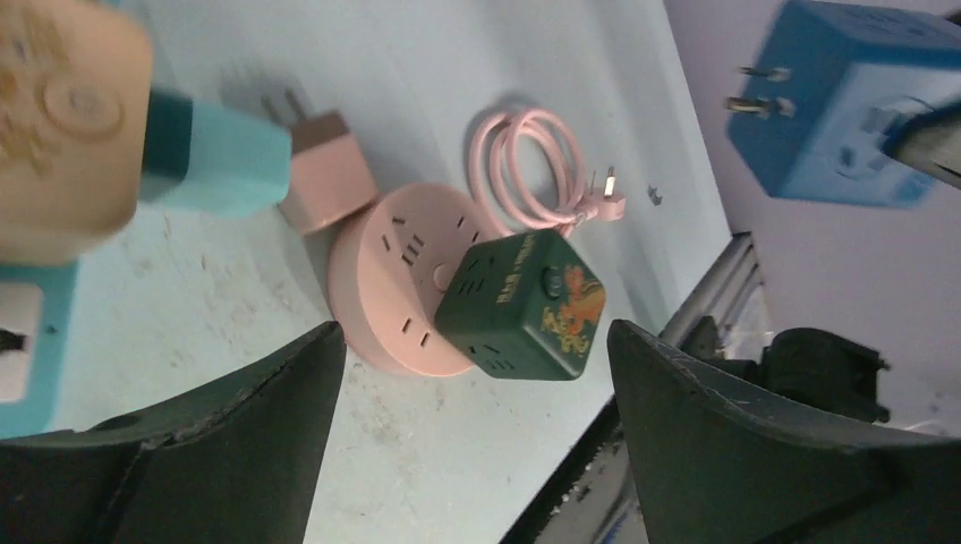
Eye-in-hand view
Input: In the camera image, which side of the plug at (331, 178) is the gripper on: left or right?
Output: right
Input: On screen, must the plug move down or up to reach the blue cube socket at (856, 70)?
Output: up
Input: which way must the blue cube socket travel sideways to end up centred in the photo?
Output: left
